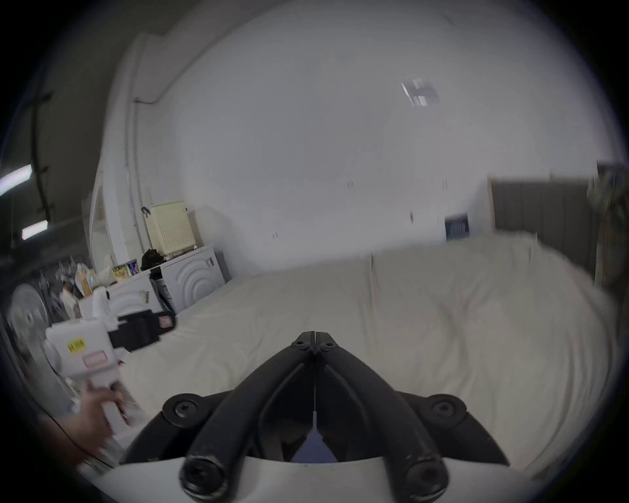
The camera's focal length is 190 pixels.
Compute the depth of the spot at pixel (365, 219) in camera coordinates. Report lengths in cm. The spot at pixel (365, 219) sits about 117.1 cm away.
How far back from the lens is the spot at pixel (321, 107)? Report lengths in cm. Around 102.2 cm.
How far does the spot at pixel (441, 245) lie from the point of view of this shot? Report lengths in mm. It's about 907 mm away.
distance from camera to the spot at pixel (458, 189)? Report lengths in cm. About 91.2 cm.
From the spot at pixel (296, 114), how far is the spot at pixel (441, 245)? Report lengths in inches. Approximately 50.5 in.
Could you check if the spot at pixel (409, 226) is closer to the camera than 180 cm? yep
